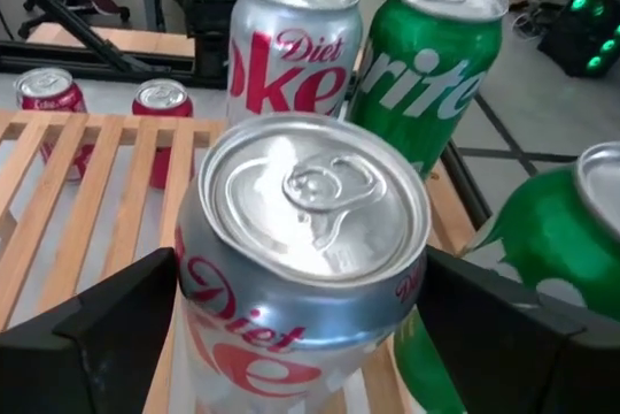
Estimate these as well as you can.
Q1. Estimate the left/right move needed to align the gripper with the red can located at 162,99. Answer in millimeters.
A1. Left 112 mm.

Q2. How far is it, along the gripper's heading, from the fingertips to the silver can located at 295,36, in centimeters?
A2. 8.4 cm.

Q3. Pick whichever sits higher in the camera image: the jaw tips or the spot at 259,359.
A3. The jaw tips.

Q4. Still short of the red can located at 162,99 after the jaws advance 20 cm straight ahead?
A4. Yes.

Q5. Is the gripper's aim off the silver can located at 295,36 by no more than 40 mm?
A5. No.

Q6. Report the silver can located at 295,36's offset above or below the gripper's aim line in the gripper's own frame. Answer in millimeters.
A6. Up 68 mm.

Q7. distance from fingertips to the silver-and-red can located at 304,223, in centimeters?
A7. 2.8 cm.

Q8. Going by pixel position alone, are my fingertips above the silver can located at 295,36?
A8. No.

